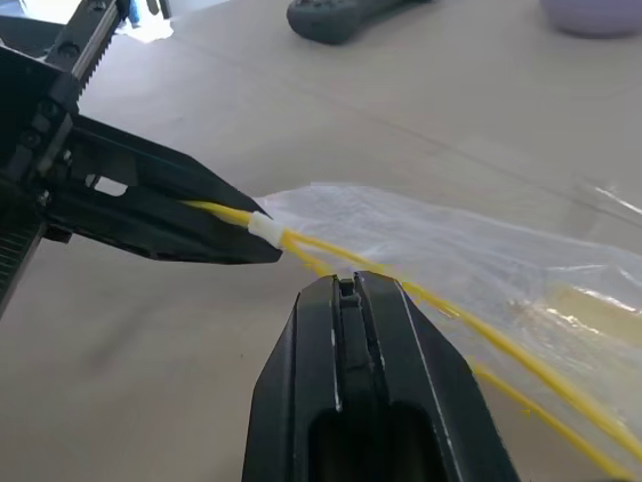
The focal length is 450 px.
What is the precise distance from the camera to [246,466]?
58 millimetres

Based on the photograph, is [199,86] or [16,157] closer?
[16,157]

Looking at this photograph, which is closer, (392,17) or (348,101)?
(348,101)

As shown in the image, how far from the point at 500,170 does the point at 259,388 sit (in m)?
0.261

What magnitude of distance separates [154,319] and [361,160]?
167 millimetres

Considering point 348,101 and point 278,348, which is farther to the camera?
point 348,101

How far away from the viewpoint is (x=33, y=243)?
0.466 ft

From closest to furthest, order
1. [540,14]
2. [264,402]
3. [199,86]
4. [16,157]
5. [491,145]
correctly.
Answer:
1. [264,402]
2. [16,157]
3. [491,145]
4. [199,86]
5. [540,14]

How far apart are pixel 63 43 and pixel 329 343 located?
0.133m

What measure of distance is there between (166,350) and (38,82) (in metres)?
0.113

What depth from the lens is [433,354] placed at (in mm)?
67

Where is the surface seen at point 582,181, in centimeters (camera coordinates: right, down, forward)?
(16.0, -3.7, 27.8)

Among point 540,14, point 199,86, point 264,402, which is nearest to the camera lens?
point 264,402

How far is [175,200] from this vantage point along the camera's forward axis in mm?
154

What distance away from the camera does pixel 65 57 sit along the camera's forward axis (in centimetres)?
13.7

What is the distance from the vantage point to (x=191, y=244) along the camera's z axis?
0.515 feet

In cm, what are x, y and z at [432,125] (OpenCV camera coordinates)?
(8.2, -8.5, 33.3)

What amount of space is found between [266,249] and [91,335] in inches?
3.72

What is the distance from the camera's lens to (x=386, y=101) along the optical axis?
0.363 metres

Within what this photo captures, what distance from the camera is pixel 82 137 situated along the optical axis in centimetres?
14.2

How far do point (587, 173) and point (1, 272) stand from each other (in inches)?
12.16

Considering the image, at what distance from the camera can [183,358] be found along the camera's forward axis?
186 millimetres

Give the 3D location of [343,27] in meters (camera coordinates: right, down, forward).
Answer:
(0.023, -0.217, 0.459)
